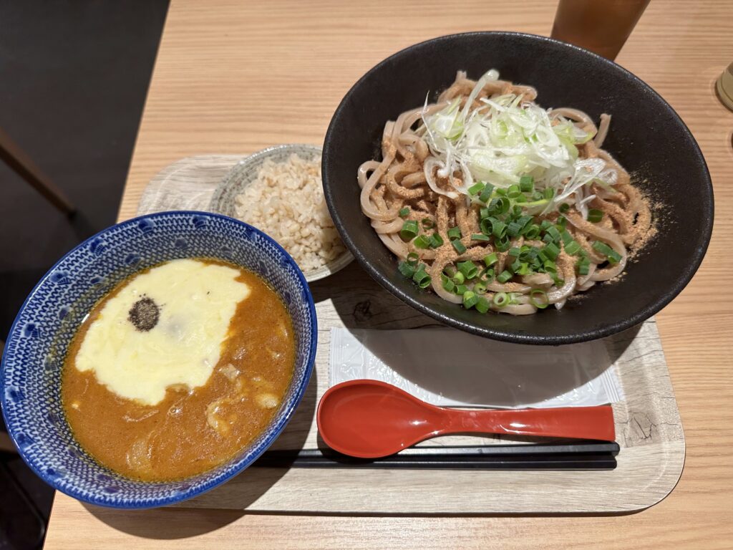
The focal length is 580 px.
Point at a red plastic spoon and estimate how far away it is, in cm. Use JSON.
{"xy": [418, 420], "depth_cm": 33.5}
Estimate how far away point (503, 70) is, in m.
0.396
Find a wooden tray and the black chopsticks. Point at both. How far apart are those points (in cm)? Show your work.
Wooden tray: at (442, 488), depth ≈ 32.1 cm
Black chopsticks: at (461, 456), depth ≈ 32.1 cm
Difference in the image plane ≈ 2.1 cm
Depth difference = 32.1 − 32.1 = 0.0 cm
Straight-line distance = √(difference in the image plane² + depth difference²) = √(2.1² + 0.0²) = 2.1 cm
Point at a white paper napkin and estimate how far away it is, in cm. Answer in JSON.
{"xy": [477, 367], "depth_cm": 35.2}
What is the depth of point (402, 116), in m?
0.389
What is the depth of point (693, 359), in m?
0.363
